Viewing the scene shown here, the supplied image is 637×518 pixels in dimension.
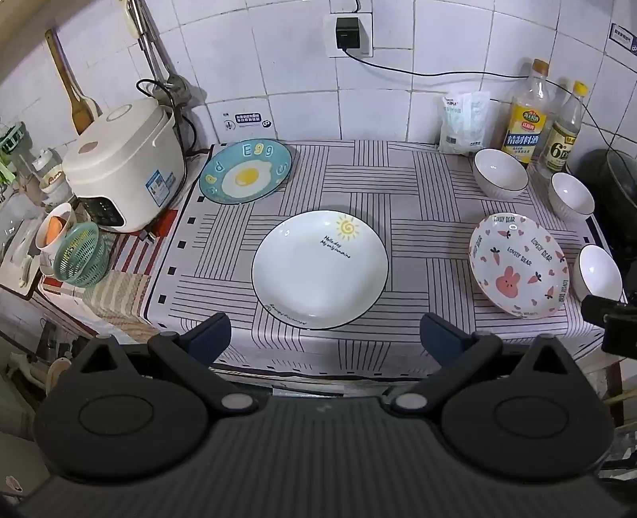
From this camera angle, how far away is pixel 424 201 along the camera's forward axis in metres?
0.532

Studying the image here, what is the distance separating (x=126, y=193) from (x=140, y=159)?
68 mm

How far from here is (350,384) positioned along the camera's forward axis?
616 mm

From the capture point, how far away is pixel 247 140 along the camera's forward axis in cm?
63.3

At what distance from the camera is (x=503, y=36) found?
0.386 metres

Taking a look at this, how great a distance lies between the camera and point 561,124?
0.446 metres

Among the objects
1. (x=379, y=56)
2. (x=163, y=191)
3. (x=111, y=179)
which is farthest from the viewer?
(x=163, y=191)

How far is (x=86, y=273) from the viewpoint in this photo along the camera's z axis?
0.446 m

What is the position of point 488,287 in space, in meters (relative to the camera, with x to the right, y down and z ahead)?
(0.256, 0.058, 0.413)

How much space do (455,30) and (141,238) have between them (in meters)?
0.731

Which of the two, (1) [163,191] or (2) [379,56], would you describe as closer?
(2) [379,56]

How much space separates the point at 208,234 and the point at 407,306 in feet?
1.224

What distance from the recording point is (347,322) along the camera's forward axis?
0.384 m

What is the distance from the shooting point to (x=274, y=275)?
45.8 centimetres

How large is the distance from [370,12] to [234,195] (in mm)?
443

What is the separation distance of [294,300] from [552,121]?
69.2cm

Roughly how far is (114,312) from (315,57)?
629mm

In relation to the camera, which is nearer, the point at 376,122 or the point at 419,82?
the point at 419,82

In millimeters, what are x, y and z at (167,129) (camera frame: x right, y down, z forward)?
(-315, -242, 511)

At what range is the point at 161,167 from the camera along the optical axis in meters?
0.522

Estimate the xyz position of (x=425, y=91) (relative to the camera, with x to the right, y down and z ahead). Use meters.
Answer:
(0.210, -0.327, 0.533)

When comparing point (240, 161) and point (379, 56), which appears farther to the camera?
point (240, 161)

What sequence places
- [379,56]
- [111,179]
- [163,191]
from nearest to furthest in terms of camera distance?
[111,179] → [379,56] → [163,191]
